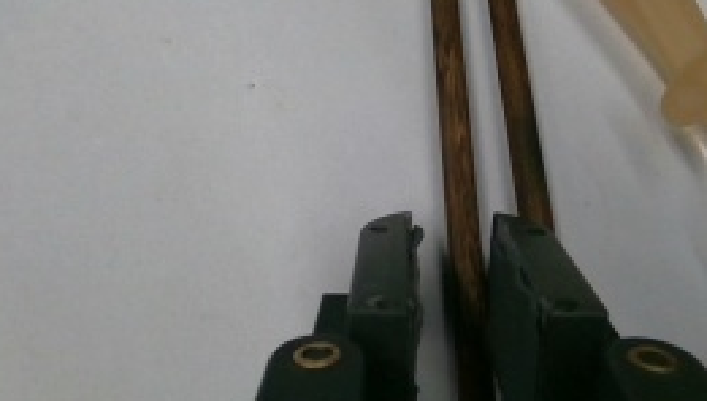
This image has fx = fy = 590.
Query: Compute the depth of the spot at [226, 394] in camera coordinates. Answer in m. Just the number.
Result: 0.106
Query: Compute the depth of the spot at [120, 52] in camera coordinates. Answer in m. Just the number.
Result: 0.130
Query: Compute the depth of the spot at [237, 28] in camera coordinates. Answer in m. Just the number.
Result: 0.130
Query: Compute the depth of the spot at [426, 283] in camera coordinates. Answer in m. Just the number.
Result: 0.095
